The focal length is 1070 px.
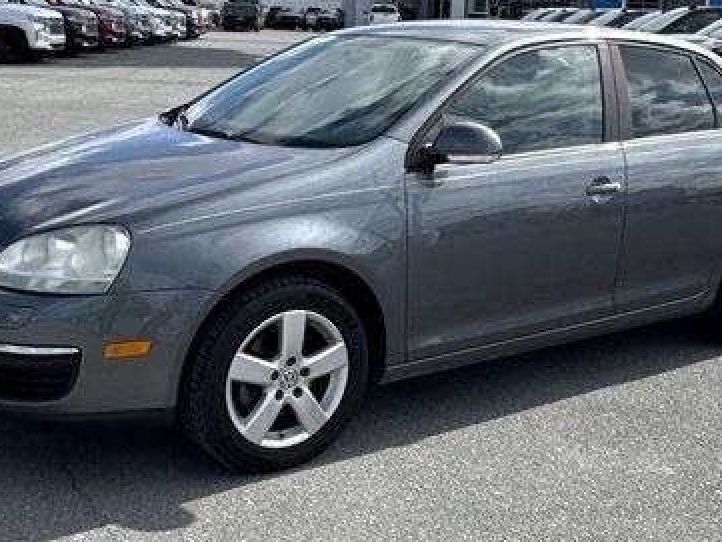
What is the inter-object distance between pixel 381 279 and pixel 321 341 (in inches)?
12.3

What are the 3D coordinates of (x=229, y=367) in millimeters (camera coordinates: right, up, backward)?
(-447, -325, -3647)

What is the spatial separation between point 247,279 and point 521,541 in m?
1.24

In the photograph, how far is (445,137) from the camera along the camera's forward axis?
3.92 meters

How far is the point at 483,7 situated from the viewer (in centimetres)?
6107

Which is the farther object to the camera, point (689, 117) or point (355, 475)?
point (689, 117)

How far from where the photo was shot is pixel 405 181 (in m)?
3.96

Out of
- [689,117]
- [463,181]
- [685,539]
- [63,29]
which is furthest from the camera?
[63,29]

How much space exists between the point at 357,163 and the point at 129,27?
28928 millimetres

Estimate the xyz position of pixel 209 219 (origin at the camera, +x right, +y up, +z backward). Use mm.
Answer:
(-509, 175, -3592)

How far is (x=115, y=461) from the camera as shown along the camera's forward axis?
3.93 meters

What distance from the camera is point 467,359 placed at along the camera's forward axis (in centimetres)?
432

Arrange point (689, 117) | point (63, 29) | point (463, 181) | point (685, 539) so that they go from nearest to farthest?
point (685, 539) < point (463, 181) < point (689, 117) < point (63, 29)

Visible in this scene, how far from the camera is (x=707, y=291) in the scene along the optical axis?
5164 millimetres

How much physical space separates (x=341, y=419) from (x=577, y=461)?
911mm

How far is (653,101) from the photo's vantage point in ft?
16.1

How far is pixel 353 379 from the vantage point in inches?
155

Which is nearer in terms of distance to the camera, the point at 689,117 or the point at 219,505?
the point at 219,505

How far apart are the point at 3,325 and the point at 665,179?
2.90m

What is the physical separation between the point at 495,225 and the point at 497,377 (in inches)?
40.3

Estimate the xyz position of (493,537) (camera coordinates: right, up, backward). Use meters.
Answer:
(0.43, -0.86, -3.46)

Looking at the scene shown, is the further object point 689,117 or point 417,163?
point 689,117

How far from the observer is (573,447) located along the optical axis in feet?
13.7
